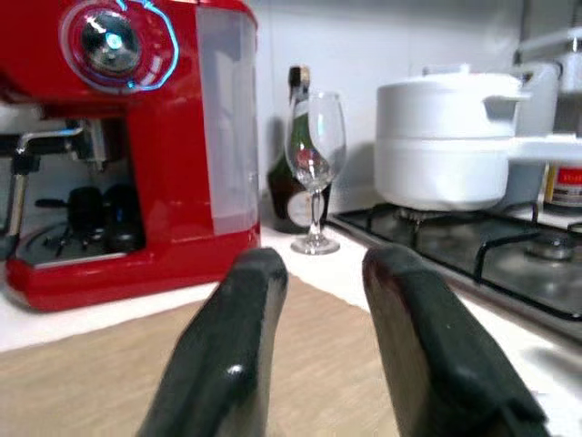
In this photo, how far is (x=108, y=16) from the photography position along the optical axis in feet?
0.955

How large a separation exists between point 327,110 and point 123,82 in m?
0.233

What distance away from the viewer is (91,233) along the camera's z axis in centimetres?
41.7

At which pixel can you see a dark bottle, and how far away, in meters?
[284,193], 0.521 meters

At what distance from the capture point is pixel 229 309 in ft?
0.219

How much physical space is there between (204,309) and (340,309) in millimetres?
274

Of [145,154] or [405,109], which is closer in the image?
[145,154]

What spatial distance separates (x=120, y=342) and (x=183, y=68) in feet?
0.774

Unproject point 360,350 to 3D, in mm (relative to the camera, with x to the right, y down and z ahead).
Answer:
(49, 96, 271)

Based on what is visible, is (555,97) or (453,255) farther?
(555,97)

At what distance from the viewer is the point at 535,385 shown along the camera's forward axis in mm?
238

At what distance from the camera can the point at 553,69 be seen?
0.583 metres

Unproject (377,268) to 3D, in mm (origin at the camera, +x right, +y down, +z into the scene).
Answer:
(20, 12, 89)

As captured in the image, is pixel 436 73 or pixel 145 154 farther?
pixel 436 73

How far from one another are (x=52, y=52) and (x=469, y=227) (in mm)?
502

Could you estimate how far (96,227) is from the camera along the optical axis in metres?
0.436

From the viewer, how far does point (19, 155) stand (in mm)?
314

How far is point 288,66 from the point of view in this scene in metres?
0.582
